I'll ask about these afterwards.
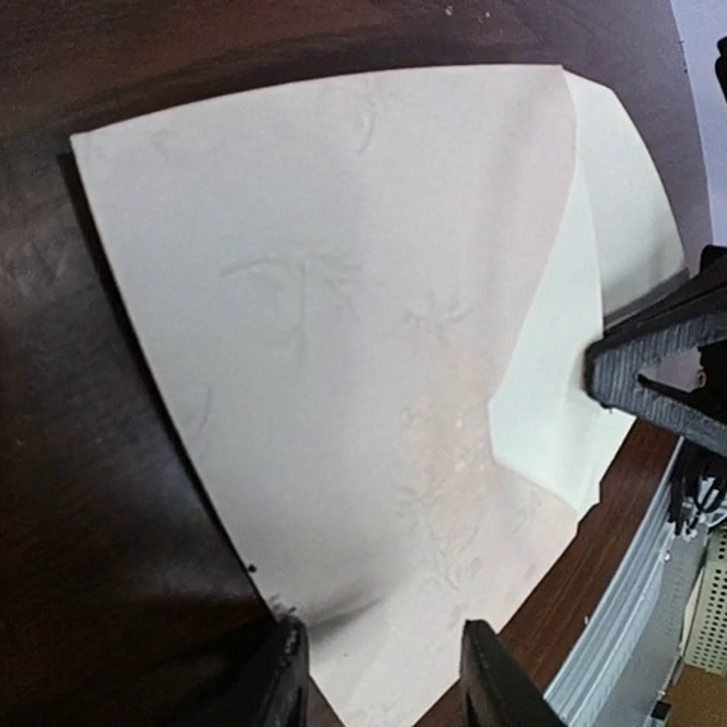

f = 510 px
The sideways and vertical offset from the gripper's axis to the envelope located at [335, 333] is 9 millimetres left and 55 millimetres up.
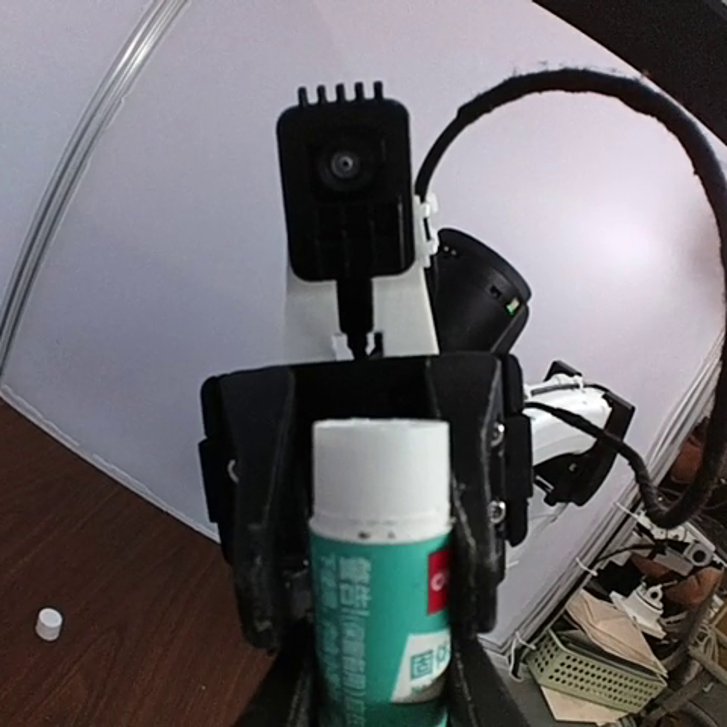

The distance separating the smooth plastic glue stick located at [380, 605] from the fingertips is 35 millimetres.
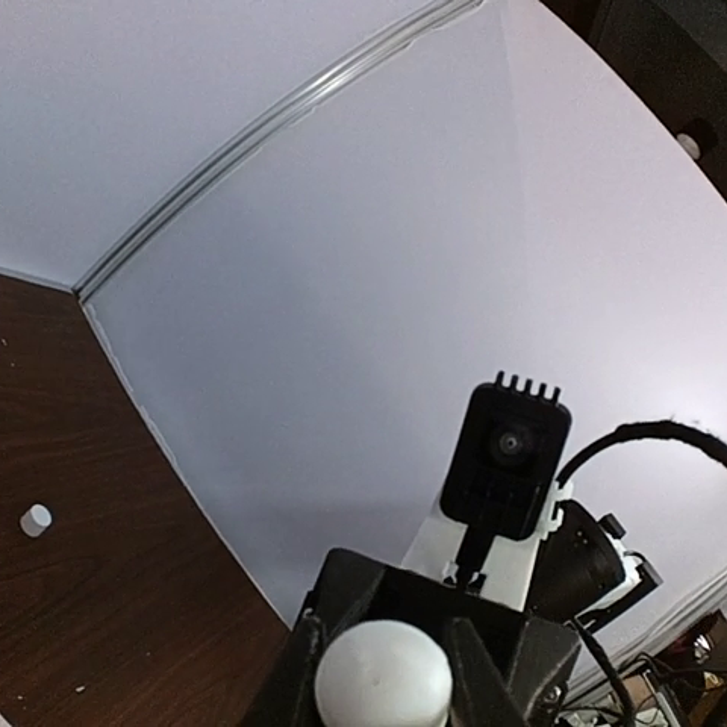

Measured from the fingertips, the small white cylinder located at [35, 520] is 434 millimetres away.
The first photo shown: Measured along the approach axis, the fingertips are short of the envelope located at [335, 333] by 27 millimetres.
